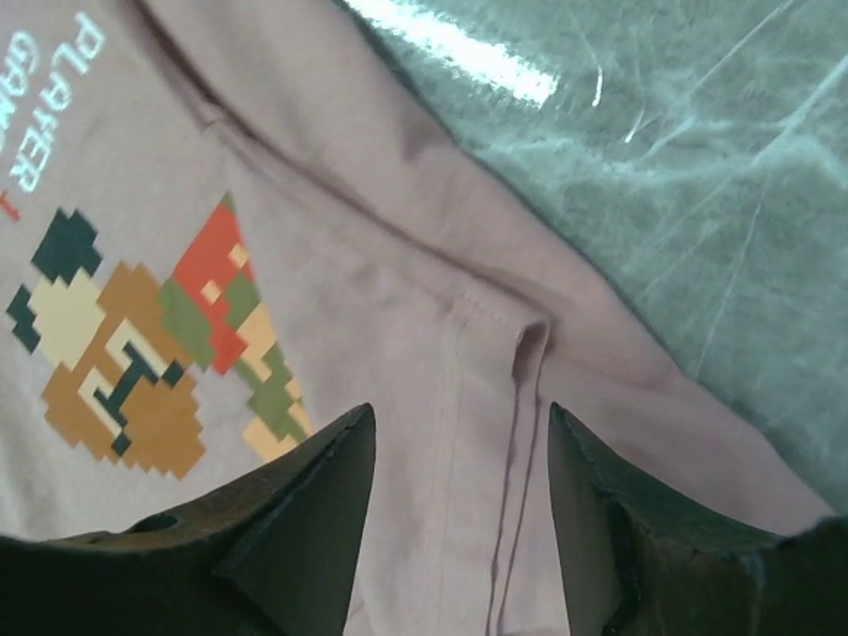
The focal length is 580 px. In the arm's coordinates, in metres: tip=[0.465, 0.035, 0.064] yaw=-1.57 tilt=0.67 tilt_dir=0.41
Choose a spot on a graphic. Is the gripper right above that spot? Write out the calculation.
Graphic: pixel (125, 342)
Going straight down, the gripper lands at: (497, 378)
Offset right in the picture ≈ -0.168 m
Offset up in the picture ≈ -0.004 m
Picture right, in the arm's axes = (cos(yaw), sin(yaw)) = (cos(-1.57), sin(-1.57)) = (0.001, -1.000)
Picture up, in the arm's axes = (-sin(yaw), cos(yaw)) = (1.000, 0.001)
Move = offset right × picture right + offset up × picture up = -0.168 × (0.001, -1.000) + (-0.004) × (1.000, 0.001) = (-0.004, 0.168) m
Goal = tip + move = (0.465, 0.035) + (-0.004, 0.168) = (0.461, 0.203) m
Length of the move = √((-0.004)² + 0.168²) = 0.168 m
Lined up (within 0.02 m)? 0.168 ≥ 0.02, so no
